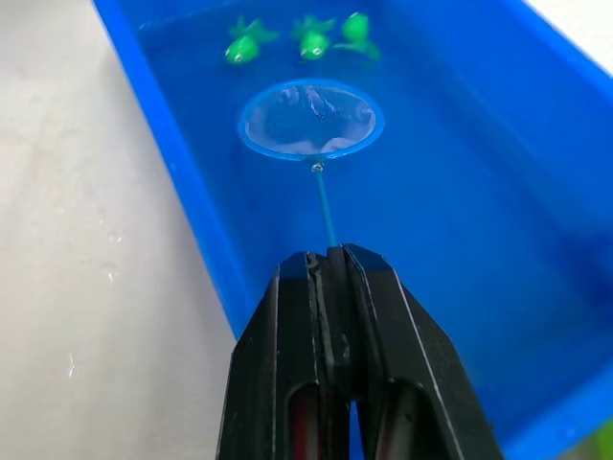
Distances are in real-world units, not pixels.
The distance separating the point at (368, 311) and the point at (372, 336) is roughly 5mm.
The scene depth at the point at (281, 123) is 193mm.
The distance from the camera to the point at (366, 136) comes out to 192mm.
